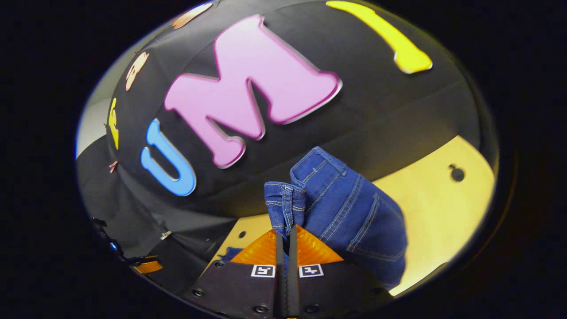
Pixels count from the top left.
nearer to lens (the surface at <198, 250> / the surface at <332, 129>) - The surface at <332, 129>
nearer to lens (the surface at <310, 111> / the surface at <280, 149>) - The surface at <310, 111>
nearer to lens (the surface at <276, 119> / the surface at <272, 238>) - The surface at <272, 238>
